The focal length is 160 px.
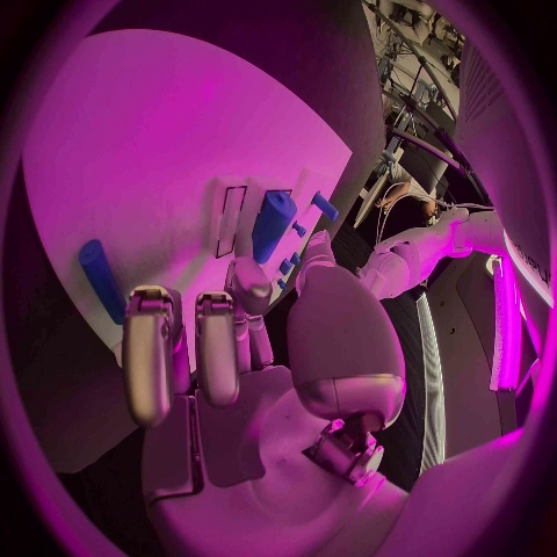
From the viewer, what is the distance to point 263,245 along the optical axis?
15.1cm

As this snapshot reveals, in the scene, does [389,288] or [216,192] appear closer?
[216,192]

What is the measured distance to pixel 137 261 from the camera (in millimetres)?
81

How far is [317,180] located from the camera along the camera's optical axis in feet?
0.686

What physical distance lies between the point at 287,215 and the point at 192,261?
8.9 cm

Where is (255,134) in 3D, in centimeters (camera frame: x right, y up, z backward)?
(-1.4, 8.6, -9.7)

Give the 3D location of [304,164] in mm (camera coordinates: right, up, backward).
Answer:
(36, 108, -165)

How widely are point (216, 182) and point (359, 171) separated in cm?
43.8

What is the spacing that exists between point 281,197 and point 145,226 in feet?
0.351

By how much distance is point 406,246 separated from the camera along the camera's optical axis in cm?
29.0

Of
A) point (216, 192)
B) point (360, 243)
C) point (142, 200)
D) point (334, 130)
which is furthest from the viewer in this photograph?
point (360, 243)

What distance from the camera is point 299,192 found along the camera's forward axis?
0.191 m

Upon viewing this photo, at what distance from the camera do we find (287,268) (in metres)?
0.295

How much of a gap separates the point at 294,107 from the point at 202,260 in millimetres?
137

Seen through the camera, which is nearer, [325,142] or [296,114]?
[296,114]

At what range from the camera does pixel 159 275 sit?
0.103 metres

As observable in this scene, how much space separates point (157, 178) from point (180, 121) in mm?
28

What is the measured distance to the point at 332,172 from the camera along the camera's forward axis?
0.233 metres

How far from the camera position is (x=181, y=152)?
0.225 ft

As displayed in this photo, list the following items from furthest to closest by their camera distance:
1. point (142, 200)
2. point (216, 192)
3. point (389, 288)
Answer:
point (389, 288) > point (216, 192) > point (142, 200)

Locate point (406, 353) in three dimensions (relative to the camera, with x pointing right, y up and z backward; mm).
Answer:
(1534, -703, -1344)

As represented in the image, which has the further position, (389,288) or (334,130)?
(389,288)

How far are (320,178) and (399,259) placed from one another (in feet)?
0.771
